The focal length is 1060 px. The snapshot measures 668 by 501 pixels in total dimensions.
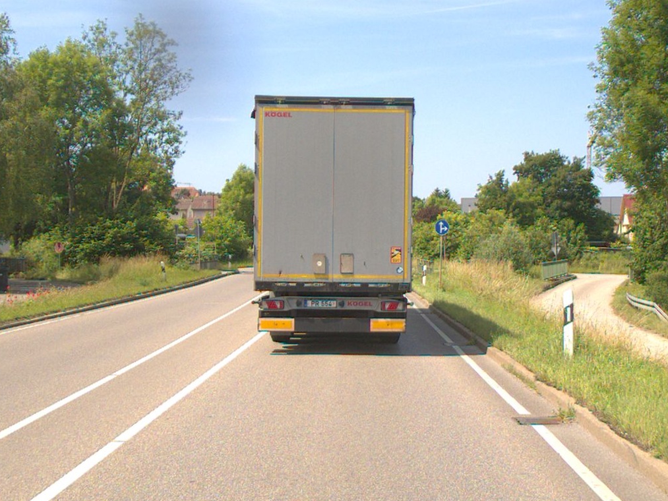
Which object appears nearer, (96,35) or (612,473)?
(612,473)

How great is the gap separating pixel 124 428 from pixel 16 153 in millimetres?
43317

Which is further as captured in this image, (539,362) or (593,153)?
(593,153)

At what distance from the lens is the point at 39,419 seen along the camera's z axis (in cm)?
1031

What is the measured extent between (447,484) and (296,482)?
1061 millimetres

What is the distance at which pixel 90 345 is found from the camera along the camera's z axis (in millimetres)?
19383

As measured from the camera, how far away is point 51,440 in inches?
358

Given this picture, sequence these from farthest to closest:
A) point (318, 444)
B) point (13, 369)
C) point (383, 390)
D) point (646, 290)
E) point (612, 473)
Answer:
point (646, 290) > point (13, 369) > point (383, 390) > point (318, 444) > point (612, 473)

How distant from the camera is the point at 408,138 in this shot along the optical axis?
1625 centimetres

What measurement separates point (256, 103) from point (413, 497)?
1043 centimetres

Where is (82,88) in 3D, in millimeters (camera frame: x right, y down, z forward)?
(-14973, -9258, 64253)

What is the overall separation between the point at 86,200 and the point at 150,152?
18.8 ft

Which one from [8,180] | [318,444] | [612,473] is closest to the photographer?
[612,473]

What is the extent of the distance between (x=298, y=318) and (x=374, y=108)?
3529 mm

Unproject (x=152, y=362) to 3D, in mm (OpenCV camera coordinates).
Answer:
(-2747, 1615, 16244)

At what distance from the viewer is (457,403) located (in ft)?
37.3

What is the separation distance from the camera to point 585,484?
7366mm

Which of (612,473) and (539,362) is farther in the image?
(539,362)

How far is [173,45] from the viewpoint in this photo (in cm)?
7275

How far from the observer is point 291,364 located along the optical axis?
1610 cm

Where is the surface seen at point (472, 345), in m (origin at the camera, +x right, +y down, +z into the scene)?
(2.53, 1.65, 19.39)

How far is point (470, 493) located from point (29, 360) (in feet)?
35.2

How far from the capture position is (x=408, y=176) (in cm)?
1660
